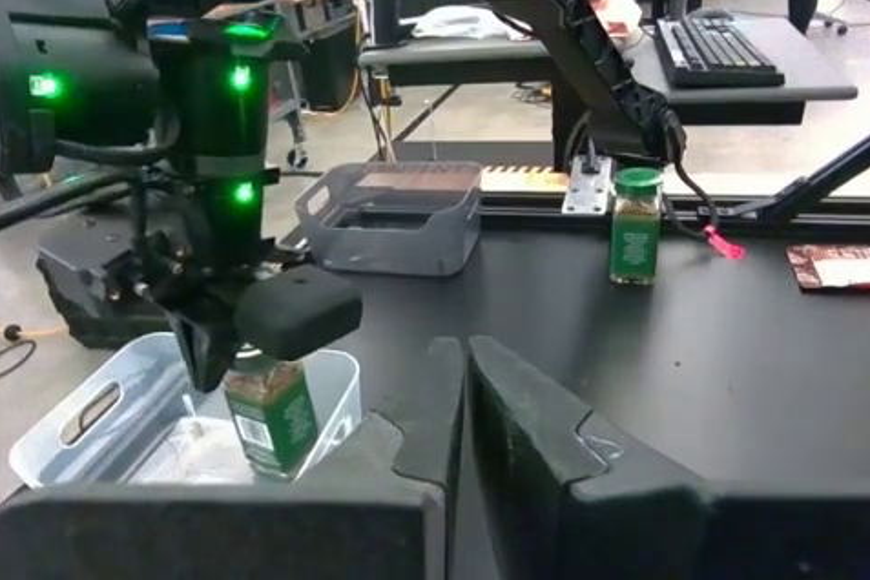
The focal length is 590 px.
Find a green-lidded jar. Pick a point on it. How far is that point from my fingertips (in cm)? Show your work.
Where the fingertips would meet: at (464, 360), depth ~ 11.0 cm
Green-lidded jar: at (637, 179), depth ~ 55.4 cm
Ahead = object depth - fingertip depth = 55.4 - 11.0 = 44.4 cm
Right of the fingertips ~ 20.3 cm
Down from the fingertips ~ -9.2 cm
Straight-line distance = sqrt(ahead**2 + right**2 + down**2) = sqrt(44.4**2 + 20.3**2 + (-9.2)**2) = 49.7 cm
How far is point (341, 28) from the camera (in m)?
4.570
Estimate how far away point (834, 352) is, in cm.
46.2
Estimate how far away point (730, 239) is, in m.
0.631
